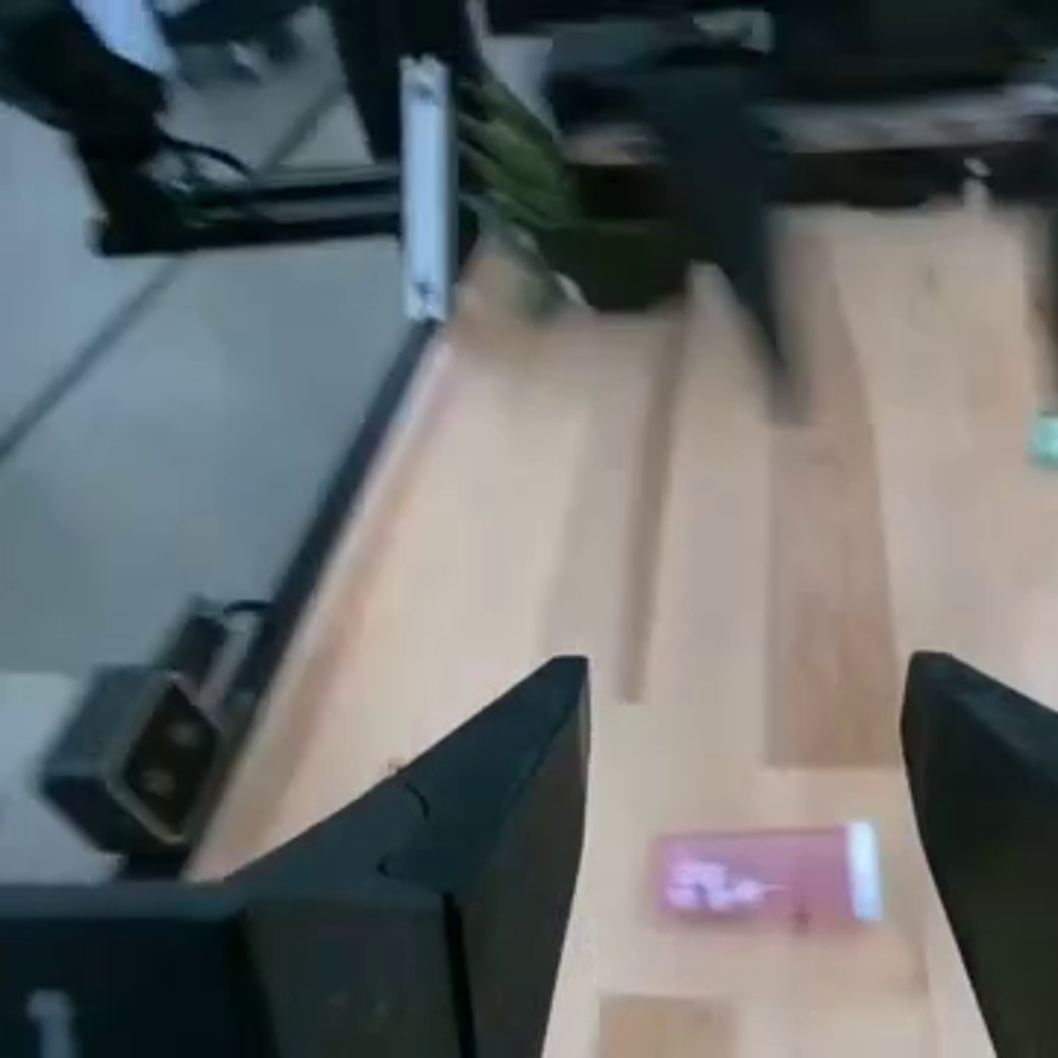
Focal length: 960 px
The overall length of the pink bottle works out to 6.5 cm.
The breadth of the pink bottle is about 2.7 cm.
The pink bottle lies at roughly 28.0 cm from the camera.
